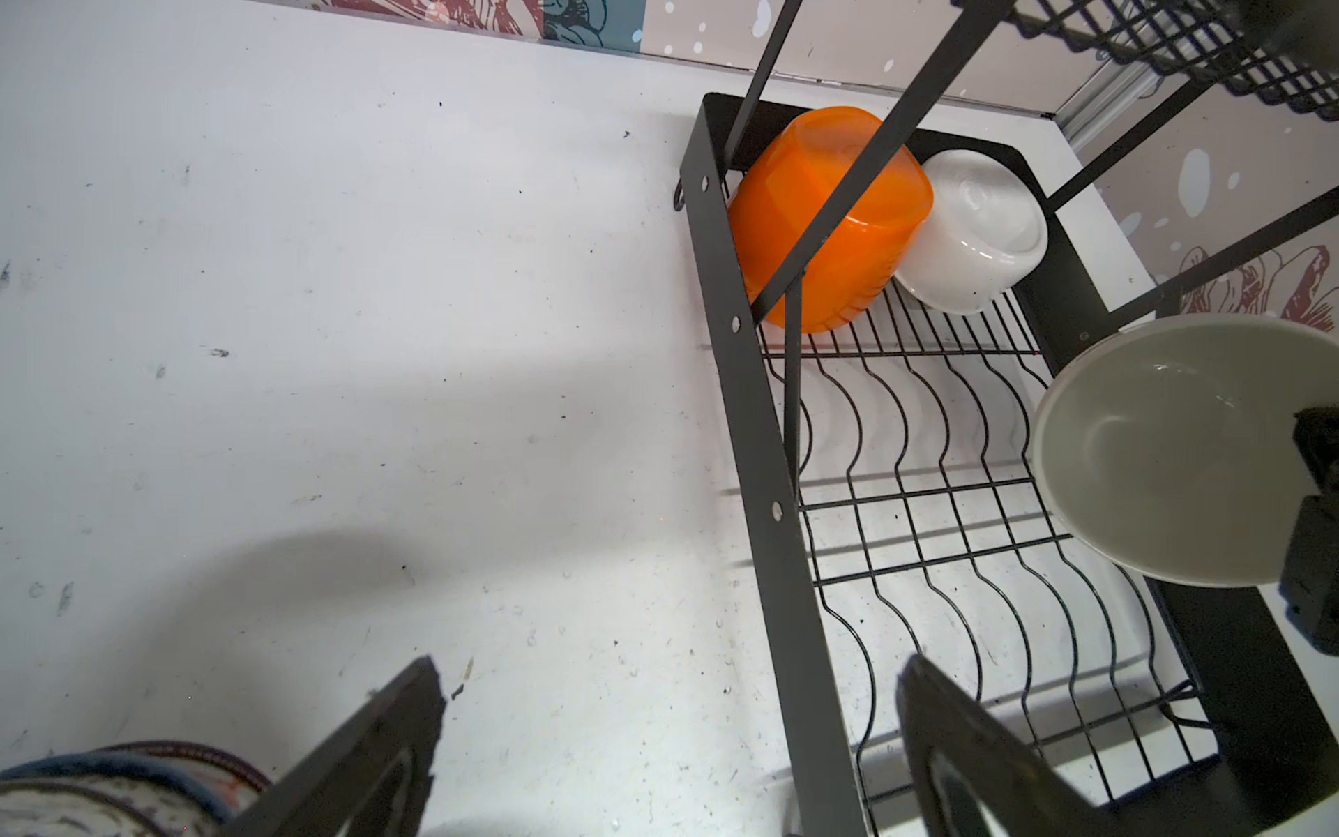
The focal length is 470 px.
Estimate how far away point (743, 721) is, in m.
0.235
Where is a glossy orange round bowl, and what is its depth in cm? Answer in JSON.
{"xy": [792, 178], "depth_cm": 25.5}
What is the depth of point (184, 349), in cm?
23.3
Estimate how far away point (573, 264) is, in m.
0.310
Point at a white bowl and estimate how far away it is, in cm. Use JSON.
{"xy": [1174, 478], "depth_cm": 23.8}
